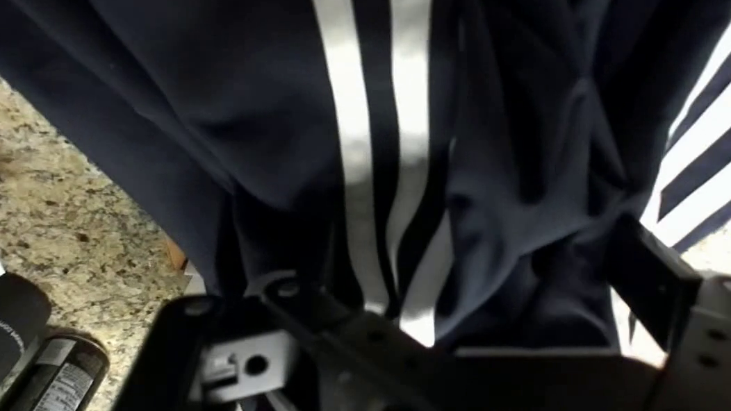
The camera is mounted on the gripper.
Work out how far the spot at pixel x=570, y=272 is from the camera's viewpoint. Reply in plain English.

Measured from the camera, the spot at pixel x=570, y=272 is 14.9 centimeters away.

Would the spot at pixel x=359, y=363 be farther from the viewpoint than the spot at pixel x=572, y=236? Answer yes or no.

No

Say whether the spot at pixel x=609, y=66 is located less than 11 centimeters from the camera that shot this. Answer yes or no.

No

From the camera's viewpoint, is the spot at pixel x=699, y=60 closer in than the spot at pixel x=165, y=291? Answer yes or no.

Yes

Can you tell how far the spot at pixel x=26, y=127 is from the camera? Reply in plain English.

The camera sees the spot at pixel x=26, y=127 at a depth of 36.7 centimeters.

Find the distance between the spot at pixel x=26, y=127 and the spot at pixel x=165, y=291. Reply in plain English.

The straight-line distance between the spot at pixel x=26, y=127 and the spot at pixel x=165, y=291 is 17.5 centimeters.

